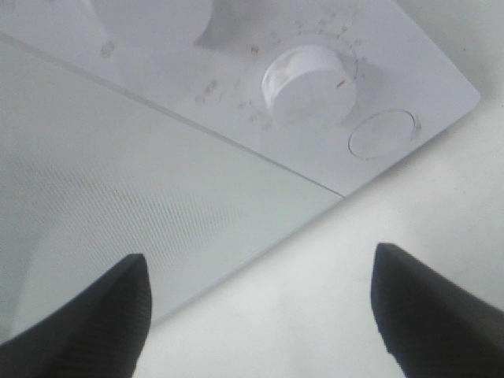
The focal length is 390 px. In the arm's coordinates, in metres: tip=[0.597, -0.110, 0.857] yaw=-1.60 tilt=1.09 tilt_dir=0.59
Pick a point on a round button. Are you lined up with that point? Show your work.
Round button: at (383, 134)
Spot straight below the gripper: (434, 311)
Offset right in the image ≈ 0.011 m (measured parallel to the ground, though from here the point appears left of the landing spot)
Offset up in the image ≈ 0.079 m
Image right, in the arm's axes = (cos(yaw), sin(yaw)) = (cos(-1.60), sin(-1.60)) = (-0.029, -1.000)
Image up, in the arm's axes = (-sin(yaw), cos(yaw)) = (1.000, -0.029)
Move = offset right × image right + offset up × image up = 0.011 × (-0.029, -1.000) + 0.079 × (1.000, -0.029) = (0.079, -0.013) m
Goal = tip + move = (0.597, -0.110) + (0.079, -0.013) = (0.676, -0.123) m
Length of the move = √(0.079² + (-0.013)²) = 0.080 m
Lined up (within 0.02 m)? 0.080 ≥ 0.02, so no
